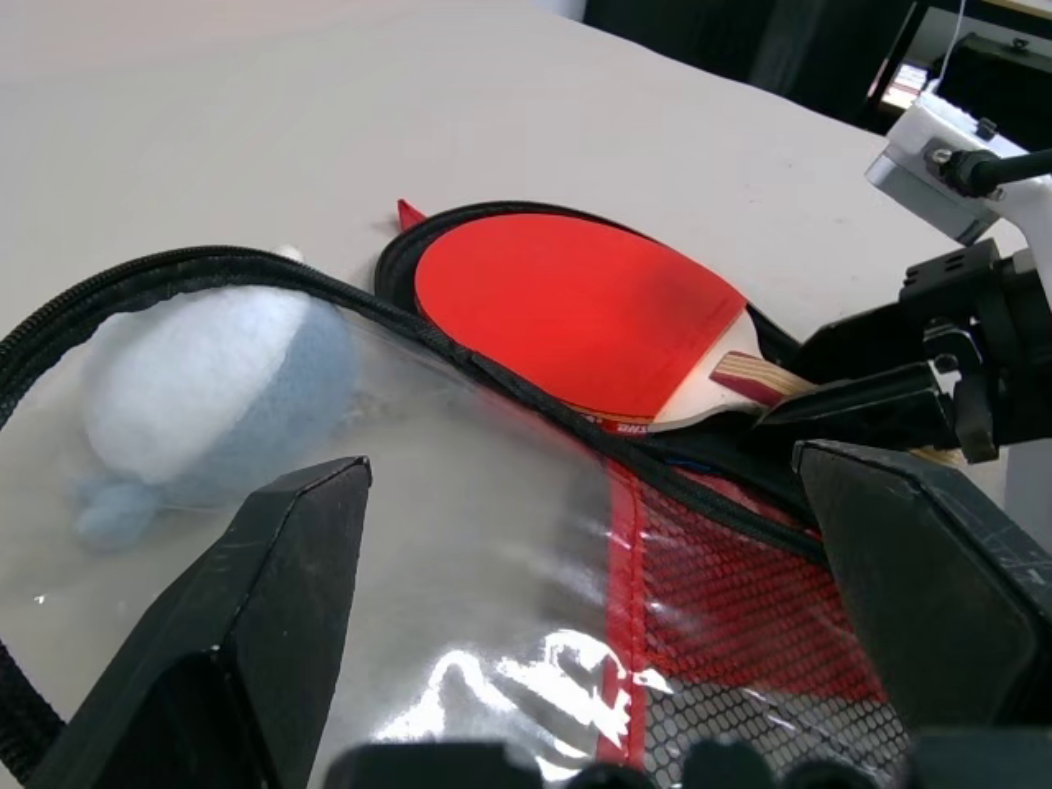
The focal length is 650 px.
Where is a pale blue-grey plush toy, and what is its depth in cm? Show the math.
Location: (214, 387)
Edges: (91, 444), (352, 340)
Apparent span = sqrt((352 - 91)**2 + (444 - 340)**2) = 281 px
Actual span ~ 7.5 cm
Depth = focal length * actual span / apparent span = 650 * 7.5 / 281 = 17.3 cm
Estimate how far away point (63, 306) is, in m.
0.129
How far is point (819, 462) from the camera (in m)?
0.100
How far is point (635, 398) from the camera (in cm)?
25.5
